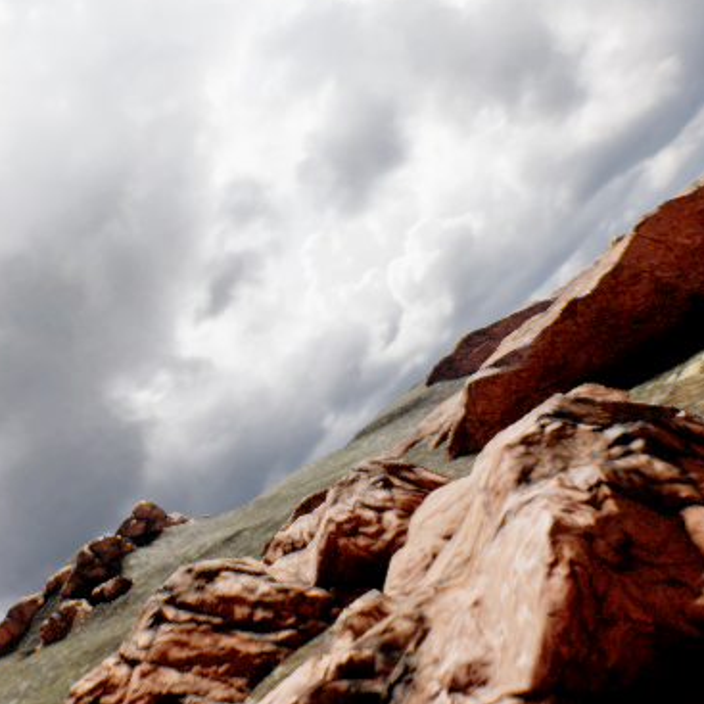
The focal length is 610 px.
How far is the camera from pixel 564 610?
1701 centimetres

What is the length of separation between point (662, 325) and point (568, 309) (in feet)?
25.7

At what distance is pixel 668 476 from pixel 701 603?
178 inches

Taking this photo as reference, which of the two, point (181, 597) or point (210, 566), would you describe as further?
point (210, 566)

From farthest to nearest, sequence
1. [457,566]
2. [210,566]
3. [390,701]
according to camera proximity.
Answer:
[210,566] → [457,566] → [390,701]

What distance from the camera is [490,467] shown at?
89.4ft

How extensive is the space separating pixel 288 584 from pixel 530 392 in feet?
94.6

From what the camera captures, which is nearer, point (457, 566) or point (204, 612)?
point (457, 566)

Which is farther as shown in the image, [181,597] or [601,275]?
[601,275]

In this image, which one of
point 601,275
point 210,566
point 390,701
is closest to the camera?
point 390,701

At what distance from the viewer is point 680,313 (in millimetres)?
57625

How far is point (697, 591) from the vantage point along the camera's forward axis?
57.8 feet

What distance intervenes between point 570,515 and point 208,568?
29.9 metres

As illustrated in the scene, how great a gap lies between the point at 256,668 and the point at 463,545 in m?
15.2

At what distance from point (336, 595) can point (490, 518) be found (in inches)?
686

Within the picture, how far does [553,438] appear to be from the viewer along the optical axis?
24730 millimetres

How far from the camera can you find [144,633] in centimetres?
3664

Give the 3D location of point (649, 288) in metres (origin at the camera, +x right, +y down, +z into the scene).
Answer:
(24.21, -5.55, 56.13)

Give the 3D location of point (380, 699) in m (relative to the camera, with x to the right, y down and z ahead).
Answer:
(0.74, 12.26, 23.14)

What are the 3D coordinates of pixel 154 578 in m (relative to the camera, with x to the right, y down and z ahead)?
(-25.43, 28.43, 76.28)

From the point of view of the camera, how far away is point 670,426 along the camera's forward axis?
23.5m

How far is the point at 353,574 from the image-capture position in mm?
40258

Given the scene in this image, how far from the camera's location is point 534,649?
1768cm
